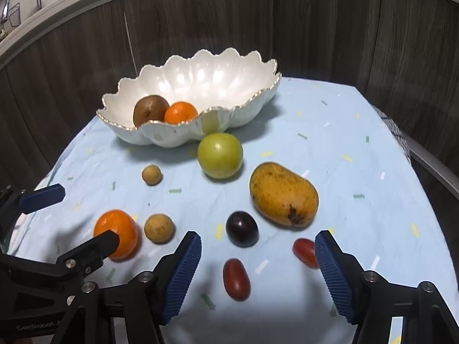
Is a small rightward camera yaw a good way to centre the small brown fruit at pixel (151, 175)? -> no
To move the view from the mango over to the small brown fruit at pixel (151, 175), should the camera pan right or left? -> left
If the camera's view of one object were obstructed by the other after lining them up, which would be getting obstructed, the small brown fruit at pixel (151, 175) or the red oblong fruit at pixel (236, 278)? -> the small brown fruit
If the photo were rotated 90 degrees clockwise, which would be further left: the green apple or the dark plum? -> the dark plum
